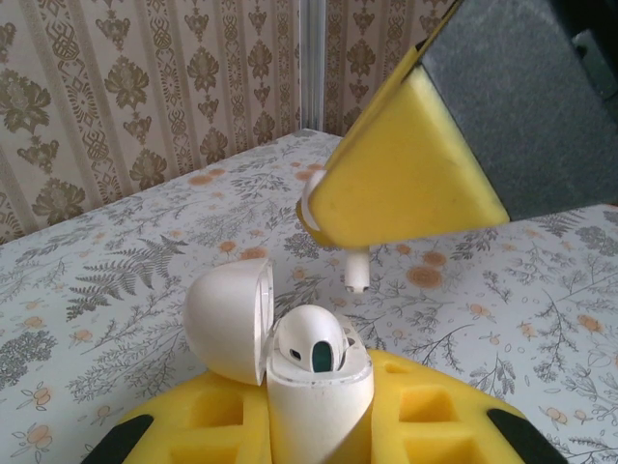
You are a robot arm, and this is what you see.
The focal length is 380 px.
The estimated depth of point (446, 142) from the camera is 3 inches.
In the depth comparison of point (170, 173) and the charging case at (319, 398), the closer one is the charging case at (319, 398).
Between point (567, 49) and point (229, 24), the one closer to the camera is point (567, 49).
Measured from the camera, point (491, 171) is 3 inches away.
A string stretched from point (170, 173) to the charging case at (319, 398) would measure 26 inches.
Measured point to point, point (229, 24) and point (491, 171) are 28 inches apart.
